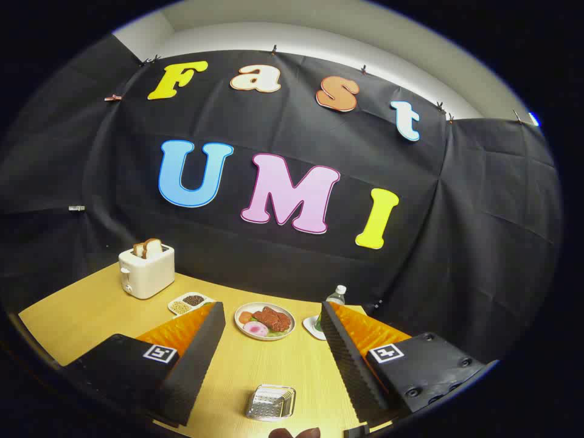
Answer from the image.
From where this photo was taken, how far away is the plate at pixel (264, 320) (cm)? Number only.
54
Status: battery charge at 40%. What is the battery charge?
40%
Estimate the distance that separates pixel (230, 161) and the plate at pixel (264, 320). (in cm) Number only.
69
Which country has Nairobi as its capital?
Nairobi is the capital of Kenya.
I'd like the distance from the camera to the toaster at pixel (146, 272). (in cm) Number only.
50
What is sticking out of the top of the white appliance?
Slices of bread are sticking out of the top of the toaster.
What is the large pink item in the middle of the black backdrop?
It is a letter M.
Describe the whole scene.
A wooden table holds kitchen items and plates of food, with a two-jawed gripper reaching in from the front. Behind it hangs a black cloth decorated with big colourful letters.
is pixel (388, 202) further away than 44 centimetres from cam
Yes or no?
yes
